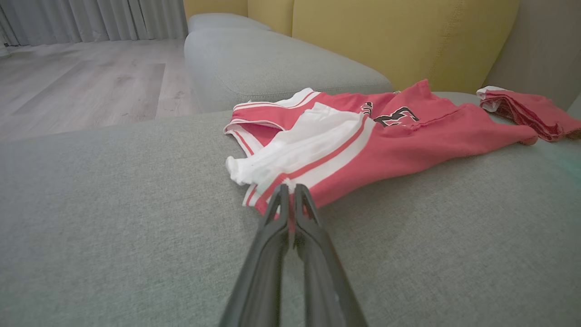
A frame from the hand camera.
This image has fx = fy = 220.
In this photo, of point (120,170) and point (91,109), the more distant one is point (91,109).
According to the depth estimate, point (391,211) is 18.7 centimeters from the camera.
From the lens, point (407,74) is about 70.5 centimeters away.
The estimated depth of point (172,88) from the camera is 140.5 centimeters.
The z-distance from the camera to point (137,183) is 19.6 centimeters.
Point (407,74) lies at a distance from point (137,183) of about 79.4 centimeters.
